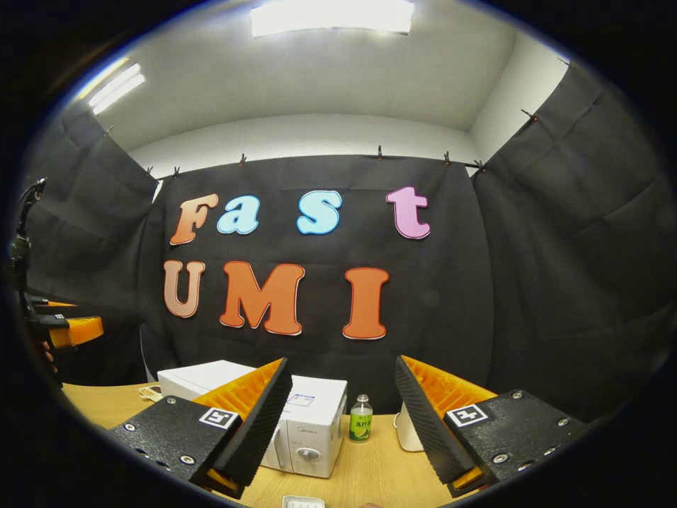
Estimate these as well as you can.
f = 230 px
At what distance from the camera does the surface at x=326, y=173 appear? Reply in plain English.
Answer:
Approximately 99.5 centimeters.
Can you measure the surface at x=482, y=252 to the surface at x=399, y=132? Reply in plain English.
Answer:
Somewhere around 158.8 centimeters.
How far from the camera would you say the microwave oven at pixel x=312, y=424 is? Reply in plain English.
Answer:
Approximately 26.3 centimeters.
Distance from camera: which is greater, the green-labelled bottle at pixel x=360, y=426 or the surface at x=186, y=174? Reply in plain English.
Answer:
Looks like the surface at x=186, y=174.
